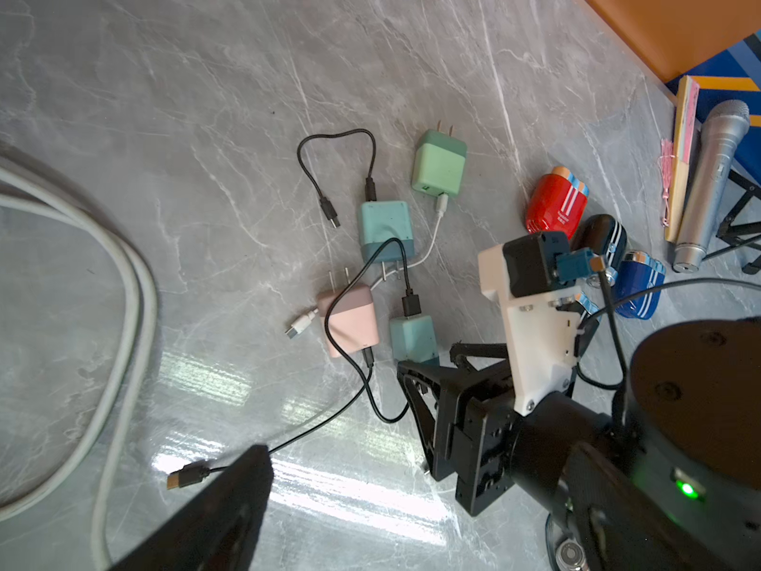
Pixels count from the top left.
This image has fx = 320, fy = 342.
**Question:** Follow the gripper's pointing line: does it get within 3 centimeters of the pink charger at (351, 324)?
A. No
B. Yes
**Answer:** A

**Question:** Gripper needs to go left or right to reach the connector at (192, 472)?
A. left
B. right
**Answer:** A

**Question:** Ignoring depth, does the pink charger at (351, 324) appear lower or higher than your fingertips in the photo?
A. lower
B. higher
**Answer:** B

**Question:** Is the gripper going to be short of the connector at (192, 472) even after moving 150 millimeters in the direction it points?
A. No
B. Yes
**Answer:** A

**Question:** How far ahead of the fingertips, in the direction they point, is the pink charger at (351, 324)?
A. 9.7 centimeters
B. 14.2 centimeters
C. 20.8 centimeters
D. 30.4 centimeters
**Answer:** B

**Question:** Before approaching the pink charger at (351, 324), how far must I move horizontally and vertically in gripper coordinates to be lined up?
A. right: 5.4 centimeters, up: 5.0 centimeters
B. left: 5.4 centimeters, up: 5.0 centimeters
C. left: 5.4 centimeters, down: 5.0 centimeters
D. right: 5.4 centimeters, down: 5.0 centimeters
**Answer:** C

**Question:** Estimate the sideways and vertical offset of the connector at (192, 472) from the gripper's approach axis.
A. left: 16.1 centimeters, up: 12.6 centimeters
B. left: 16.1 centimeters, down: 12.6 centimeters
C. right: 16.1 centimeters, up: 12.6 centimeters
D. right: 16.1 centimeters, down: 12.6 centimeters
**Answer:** B

